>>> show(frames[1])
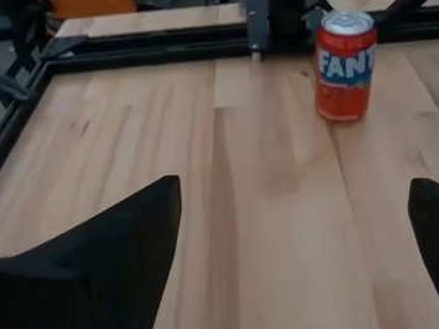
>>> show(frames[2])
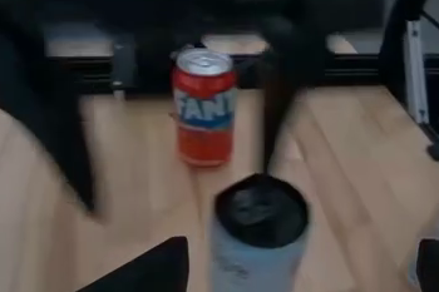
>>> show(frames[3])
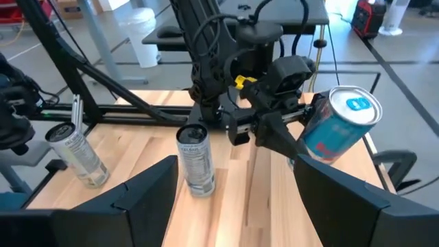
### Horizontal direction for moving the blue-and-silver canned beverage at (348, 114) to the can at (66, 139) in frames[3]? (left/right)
left

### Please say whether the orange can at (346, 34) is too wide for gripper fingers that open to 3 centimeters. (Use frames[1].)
yes

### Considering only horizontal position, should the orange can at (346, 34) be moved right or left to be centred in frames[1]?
left

